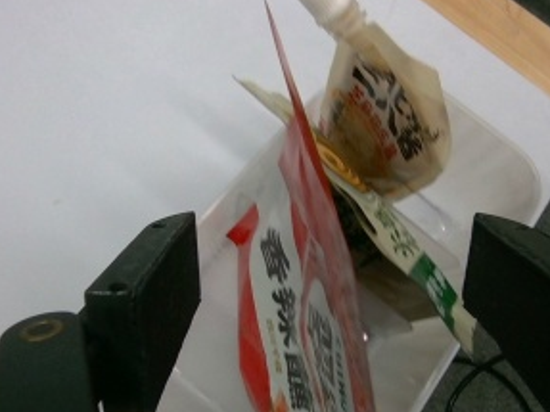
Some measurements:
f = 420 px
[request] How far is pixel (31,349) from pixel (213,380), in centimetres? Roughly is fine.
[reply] 22
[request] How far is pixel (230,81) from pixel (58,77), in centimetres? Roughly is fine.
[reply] 13
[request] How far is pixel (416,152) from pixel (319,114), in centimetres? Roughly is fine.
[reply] 9
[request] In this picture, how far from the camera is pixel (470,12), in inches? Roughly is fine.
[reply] 16
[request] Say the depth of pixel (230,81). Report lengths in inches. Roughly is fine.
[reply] 13
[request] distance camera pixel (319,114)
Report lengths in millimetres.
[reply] 273
